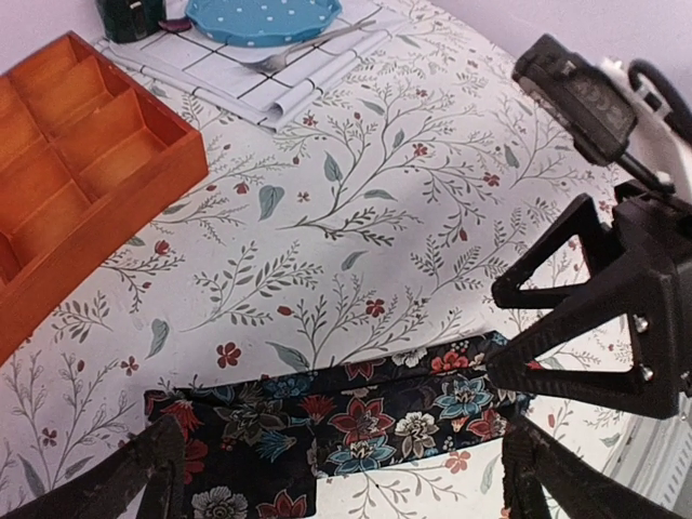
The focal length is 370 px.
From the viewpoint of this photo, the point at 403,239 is 28 cm away.
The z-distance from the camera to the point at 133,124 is 28 cm.
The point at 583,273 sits 30 cm from the camera.
